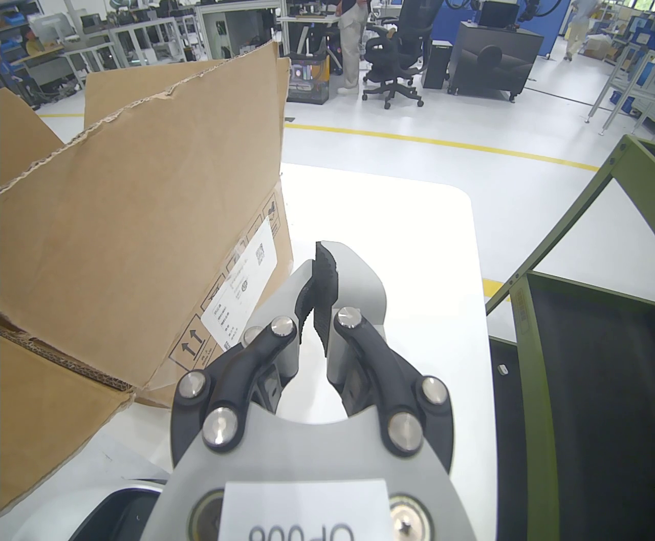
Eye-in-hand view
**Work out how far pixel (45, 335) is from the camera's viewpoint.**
0.08m

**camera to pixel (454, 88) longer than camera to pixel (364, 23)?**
yes

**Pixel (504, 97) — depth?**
2.75m

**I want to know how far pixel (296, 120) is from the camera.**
2.48m

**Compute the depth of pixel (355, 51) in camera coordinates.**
2.46m

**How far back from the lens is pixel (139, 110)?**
0.09m

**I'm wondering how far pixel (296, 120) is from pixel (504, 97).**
2.63m

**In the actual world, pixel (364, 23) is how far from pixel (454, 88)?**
1.29m

